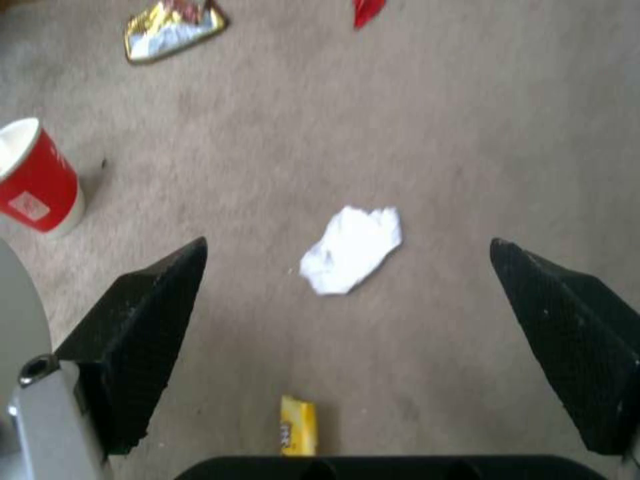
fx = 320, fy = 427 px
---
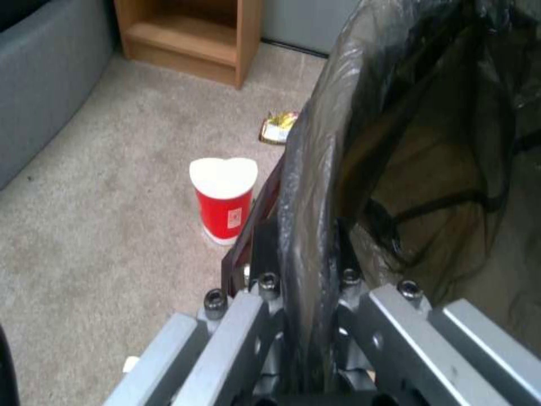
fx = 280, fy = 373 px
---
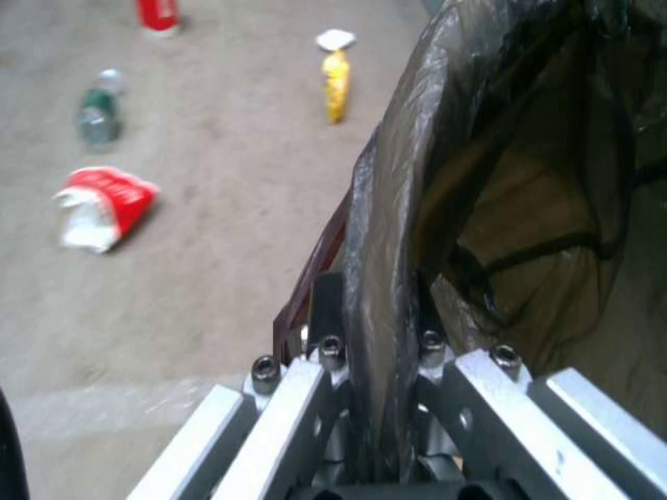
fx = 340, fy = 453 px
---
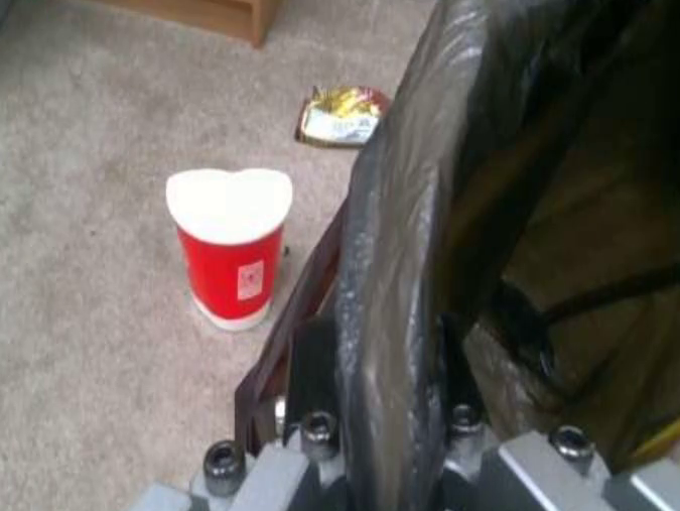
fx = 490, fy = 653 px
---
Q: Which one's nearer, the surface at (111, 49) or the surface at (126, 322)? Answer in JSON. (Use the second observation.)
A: {"result": "surface at (126, 322)"}
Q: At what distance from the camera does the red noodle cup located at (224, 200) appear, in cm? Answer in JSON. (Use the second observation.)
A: {"result_cm": 49}
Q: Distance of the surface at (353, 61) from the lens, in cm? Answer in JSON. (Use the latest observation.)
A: {"result_cm": 90}
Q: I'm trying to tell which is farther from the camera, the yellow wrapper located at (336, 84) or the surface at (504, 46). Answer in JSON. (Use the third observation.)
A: {"result": "yellow wrapper located at (336, 84)"}
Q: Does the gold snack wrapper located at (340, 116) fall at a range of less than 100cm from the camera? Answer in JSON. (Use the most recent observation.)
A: {"result": true}
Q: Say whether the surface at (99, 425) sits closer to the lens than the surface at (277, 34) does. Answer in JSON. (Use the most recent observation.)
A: {"result": true}
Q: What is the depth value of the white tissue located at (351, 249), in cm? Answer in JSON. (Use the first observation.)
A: {"result_cm": 37}
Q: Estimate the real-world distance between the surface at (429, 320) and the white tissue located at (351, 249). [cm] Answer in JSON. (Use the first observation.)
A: {"result_cm": 10}
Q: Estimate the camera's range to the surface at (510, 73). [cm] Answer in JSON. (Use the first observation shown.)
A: {"result_cm": 41}
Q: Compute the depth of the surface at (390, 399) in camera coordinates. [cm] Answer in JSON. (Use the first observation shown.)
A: {"result_cm": 31}
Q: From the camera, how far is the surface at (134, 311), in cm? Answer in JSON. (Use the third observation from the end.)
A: {"result_cm": 47}
